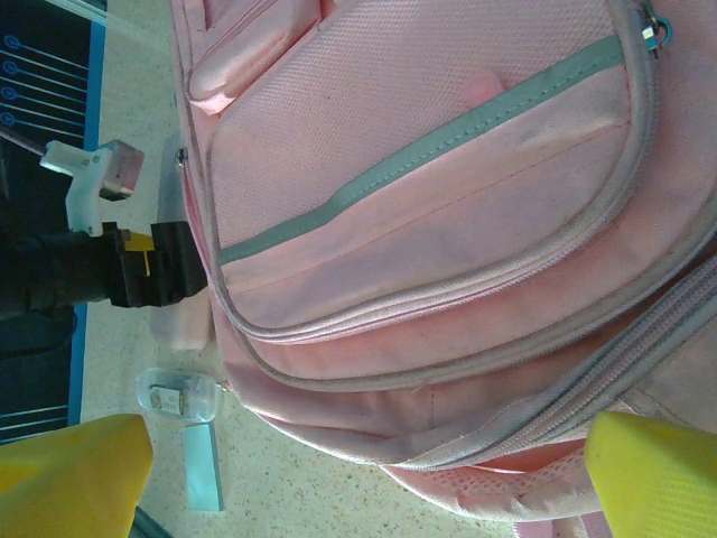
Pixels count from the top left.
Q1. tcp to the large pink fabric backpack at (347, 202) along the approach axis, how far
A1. about 121 mm

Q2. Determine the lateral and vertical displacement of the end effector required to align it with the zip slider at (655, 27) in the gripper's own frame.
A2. right 88 mm and up 81 mm

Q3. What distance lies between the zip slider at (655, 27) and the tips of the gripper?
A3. about 146 mm

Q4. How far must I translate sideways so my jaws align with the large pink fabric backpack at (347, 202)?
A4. left 7 mm

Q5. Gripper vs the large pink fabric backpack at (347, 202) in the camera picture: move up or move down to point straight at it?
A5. up

